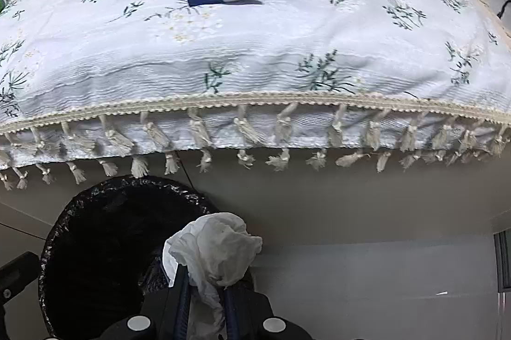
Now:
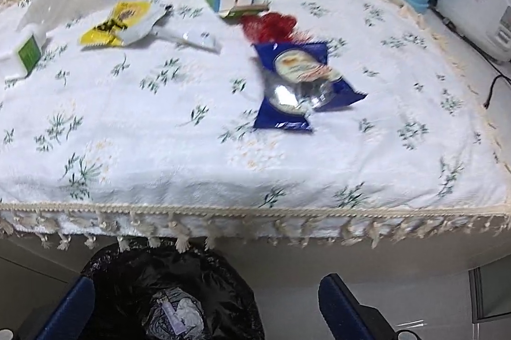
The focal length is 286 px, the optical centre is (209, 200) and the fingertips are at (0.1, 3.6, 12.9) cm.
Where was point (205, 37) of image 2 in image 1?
out of view
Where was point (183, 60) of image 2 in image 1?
out of view
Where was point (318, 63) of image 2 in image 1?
out of view
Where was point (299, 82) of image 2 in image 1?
out of view
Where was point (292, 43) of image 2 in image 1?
out of view
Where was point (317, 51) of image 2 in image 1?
out of view
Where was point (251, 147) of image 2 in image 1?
[179, 20]
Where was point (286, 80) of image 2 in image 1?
out of view
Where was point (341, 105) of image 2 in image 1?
out of view
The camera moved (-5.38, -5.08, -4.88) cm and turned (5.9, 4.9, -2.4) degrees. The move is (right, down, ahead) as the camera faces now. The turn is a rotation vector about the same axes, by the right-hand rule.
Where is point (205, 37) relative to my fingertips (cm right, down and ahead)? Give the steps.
In image 1: out of view, so can't triangulate
Estimated depth: about 23.9 cm
Right of the camera: about -0.4 cm
Down from the camera: about -15.4 cm
Offset = (right, down, depth) - fingertips = (-0.4, -15.4, 23.9) - (0.1, 3.6, 12.9) = (-0.5, -19.0, 11.0) cm
Would the fingertips close on that exact spot? no
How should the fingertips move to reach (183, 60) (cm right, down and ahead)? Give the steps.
In image 1: out of view, so can't triangulate
Estimated depth: about 24.4 cm
Right of the camera: about -2.4 cm
Down from the camera: about -13.1 cm
Offset = (right, down, depth) - fingertips = (-2.4, -13.1, 24.4) - (0.1, 3.6, 12.9) = (-2.5, -16.7, 11.5) cm
Would the fingertips close on that exact spot? no
